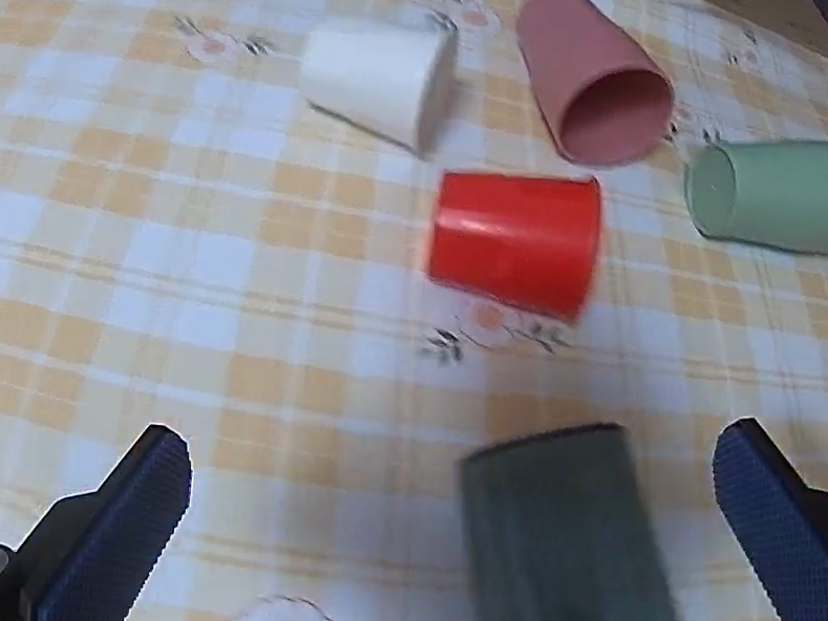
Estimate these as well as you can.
direction to move the red cup at (513, 240) to reach the light green cup at (783, 195), left or right: right
As the camera sees it, getting the white cup at (377, 79) to the red cup at (513, 240) takes a move of 5.9 cm to the right, 7.5 cm down and 3.8 cm back.
Sliding the light green cup at (783, 195) over to the white cup at (377, 79) would move it in the image in this vertical direction: up.
